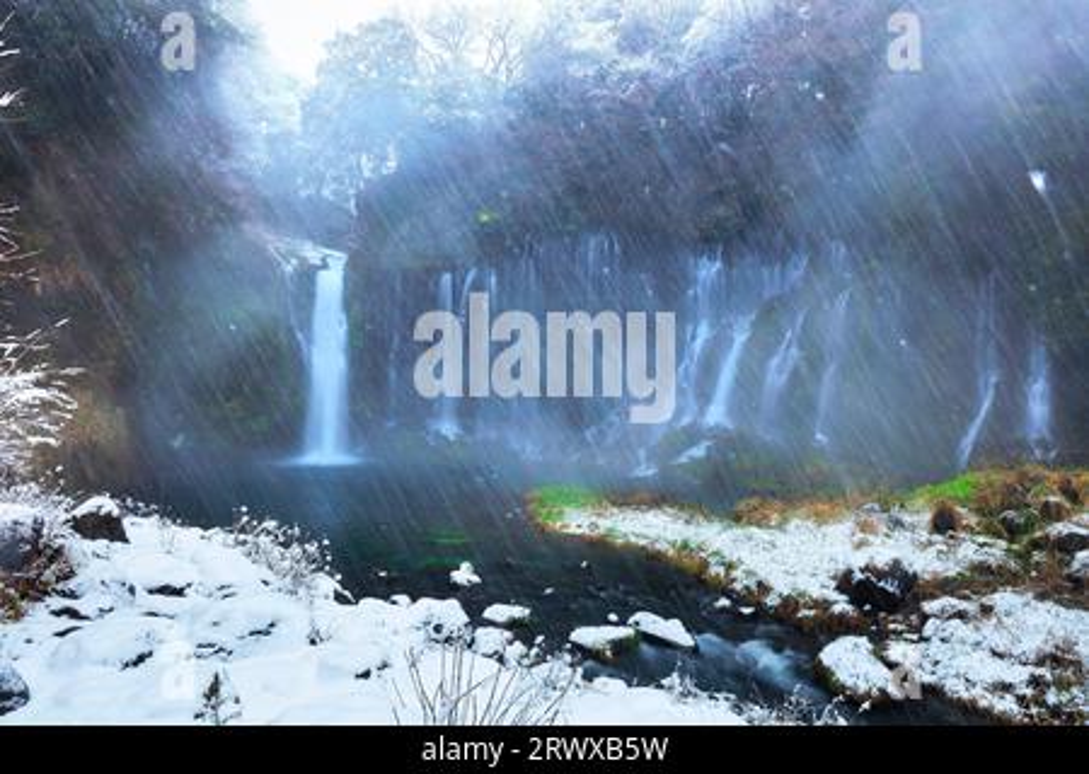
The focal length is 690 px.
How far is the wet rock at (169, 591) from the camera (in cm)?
655.9
